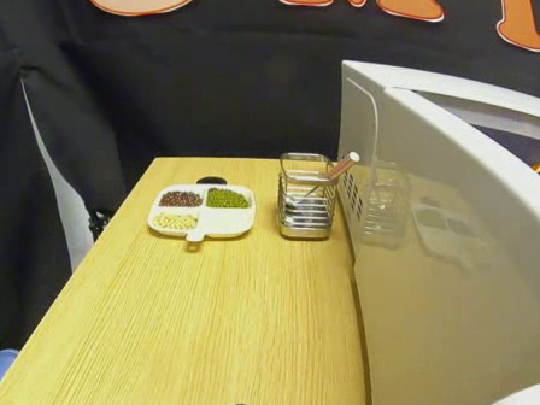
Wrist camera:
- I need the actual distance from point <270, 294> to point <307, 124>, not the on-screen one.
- ~56.4 cm
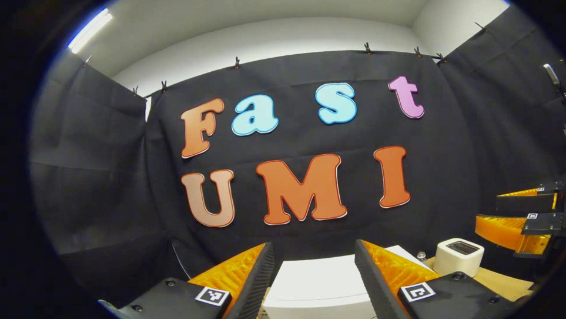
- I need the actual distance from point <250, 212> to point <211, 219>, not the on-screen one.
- ~22.2 cm
